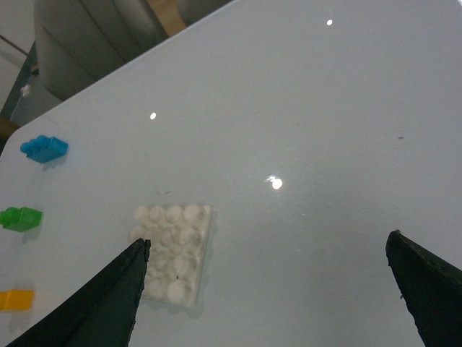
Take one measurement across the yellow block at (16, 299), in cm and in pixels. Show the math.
Actual span ≈ 3.4 cm
Endpoints: (16, 289), (16, 309)
Apparent span = 309 - 289 = 20 px
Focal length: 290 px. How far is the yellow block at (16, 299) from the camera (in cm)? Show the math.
Depth = focal length * actual span / apparent span = 290 * 3.4 / 20 = 49.3 cm
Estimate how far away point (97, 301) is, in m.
0.07
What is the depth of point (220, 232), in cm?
37.2
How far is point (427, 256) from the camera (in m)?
0.08
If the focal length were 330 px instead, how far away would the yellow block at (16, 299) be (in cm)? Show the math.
Depth = focal length * actual span / apparent span = 330 * 3.4 / 20 = 56.1 cm
